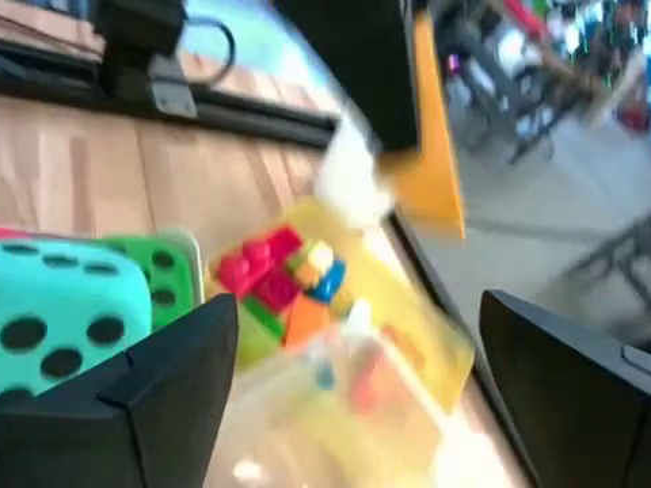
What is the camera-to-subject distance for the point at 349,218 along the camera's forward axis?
59.2 cm

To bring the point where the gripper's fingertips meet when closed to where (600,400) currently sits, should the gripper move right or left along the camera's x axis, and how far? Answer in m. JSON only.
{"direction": "right", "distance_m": 0.031}

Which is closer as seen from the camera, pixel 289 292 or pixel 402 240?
pixel 289 292

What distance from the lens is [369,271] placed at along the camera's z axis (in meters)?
0.532

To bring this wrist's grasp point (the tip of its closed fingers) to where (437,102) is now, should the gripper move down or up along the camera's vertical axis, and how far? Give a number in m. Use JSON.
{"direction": "up", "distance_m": 0.059}

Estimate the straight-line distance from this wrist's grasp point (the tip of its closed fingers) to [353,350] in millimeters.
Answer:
199

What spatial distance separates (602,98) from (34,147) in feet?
12.201

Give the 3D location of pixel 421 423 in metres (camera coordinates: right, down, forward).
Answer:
(0.070, 0.131, 0.324)

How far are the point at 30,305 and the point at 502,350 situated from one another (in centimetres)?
18.7

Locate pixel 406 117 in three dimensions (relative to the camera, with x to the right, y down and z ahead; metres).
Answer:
(0.023, -0.036, 0.125)

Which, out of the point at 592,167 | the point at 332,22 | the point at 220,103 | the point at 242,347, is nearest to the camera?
the point at 332,22

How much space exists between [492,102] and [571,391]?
3.786 m

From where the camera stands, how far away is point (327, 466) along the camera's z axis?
0.388 metres

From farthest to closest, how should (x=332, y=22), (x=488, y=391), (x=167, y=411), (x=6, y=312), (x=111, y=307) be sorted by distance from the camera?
(x=488, y=391) → (x=111, y=307) → (x=6, y=312) → (x=332, y=22) → (x=167, y=411)

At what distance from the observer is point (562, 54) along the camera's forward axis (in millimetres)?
3055

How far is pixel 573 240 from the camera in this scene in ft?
10.984

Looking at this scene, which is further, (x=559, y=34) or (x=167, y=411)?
(x=559, y=34)

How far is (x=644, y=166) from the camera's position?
4394 millimetres

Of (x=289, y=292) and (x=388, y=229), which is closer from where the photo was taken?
(x=289, y=292)

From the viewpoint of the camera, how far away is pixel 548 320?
8.7cm

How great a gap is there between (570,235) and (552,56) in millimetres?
1315

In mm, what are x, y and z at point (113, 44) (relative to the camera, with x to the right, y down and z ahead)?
(-225, -212, 467)

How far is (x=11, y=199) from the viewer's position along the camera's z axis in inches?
15.25

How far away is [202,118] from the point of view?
22.41 inches

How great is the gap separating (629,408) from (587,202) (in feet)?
15.099

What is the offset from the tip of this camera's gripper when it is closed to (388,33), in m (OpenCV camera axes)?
(0.006, -0.075, 0.011)

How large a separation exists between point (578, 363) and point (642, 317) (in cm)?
375.8
